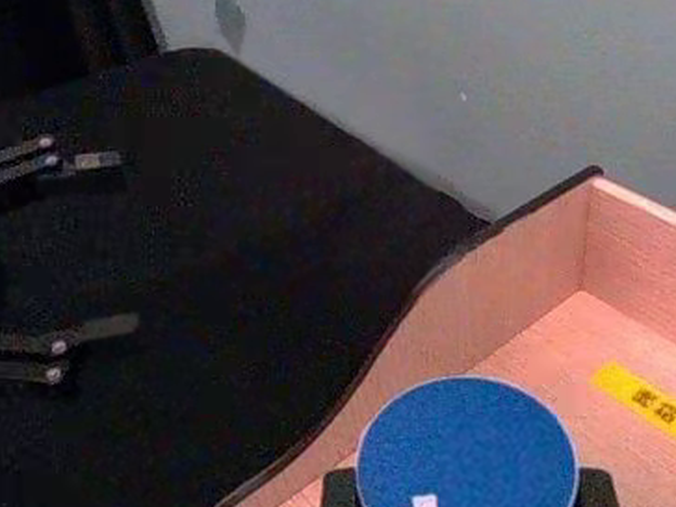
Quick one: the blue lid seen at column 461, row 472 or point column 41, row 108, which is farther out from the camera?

point column 41, row 108

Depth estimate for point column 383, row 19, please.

49.0 centimeters

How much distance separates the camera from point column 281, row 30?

62.7 centimeters

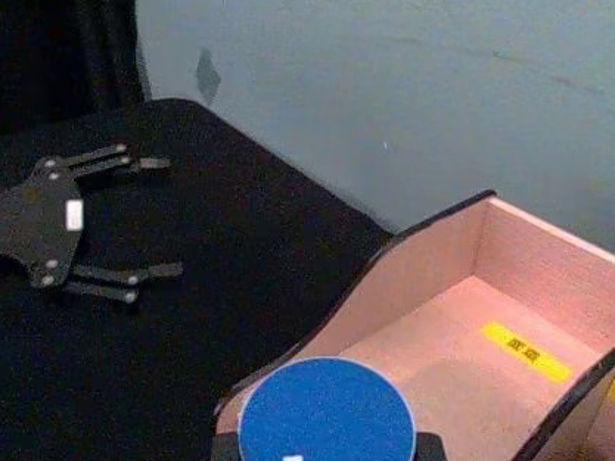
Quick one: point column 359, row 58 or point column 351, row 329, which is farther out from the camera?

point column 359, row 58

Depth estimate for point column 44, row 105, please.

86.7 centimeters

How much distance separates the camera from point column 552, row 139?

37.8 centimeters

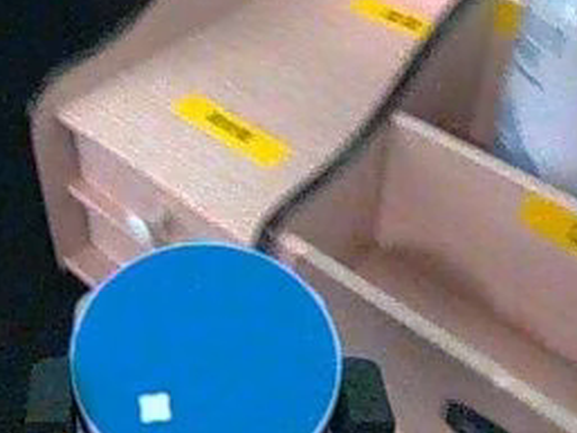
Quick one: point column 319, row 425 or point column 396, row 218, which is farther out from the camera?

point column 396, row 218

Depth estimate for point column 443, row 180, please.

29.5 centimeters

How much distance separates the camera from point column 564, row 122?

27.0 centimeters

